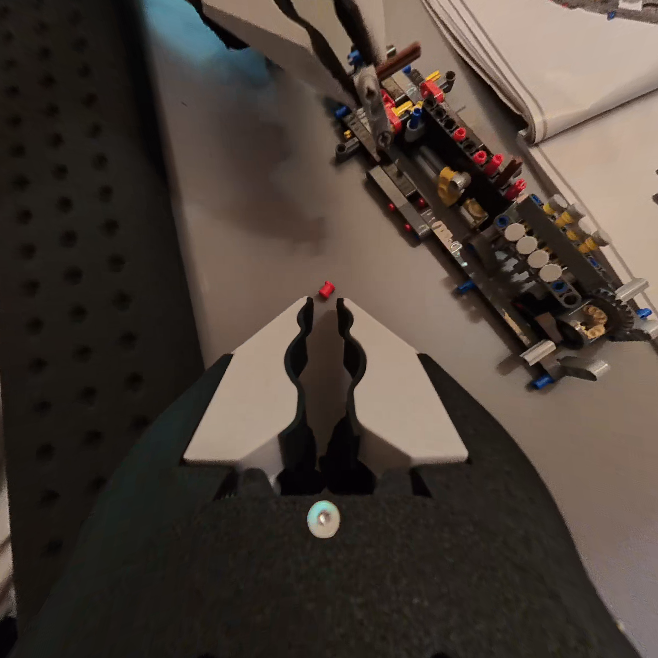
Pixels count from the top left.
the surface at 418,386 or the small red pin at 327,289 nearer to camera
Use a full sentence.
Looking at the surface at 418,386 and the small red pin at 327,289, what sits nearer the lens is the surface at 418,386.
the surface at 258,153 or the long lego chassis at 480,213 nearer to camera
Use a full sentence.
Looking at the surface at 258,153 and the long lego chassis at 480,213, what sits nearer the lens is the long lego chassis at 480,213.
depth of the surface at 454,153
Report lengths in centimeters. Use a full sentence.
From where the picture was taken, the surface at 454,153 is about 14.5 cm away.
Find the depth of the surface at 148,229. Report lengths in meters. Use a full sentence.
From the lens, the surface at 148,229 is about 0.156 m away.
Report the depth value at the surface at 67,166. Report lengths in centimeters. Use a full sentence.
The surface at 67,166 has a depth from the camera of 15.8 cm.
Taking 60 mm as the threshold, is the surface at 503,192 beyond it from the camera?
Yes
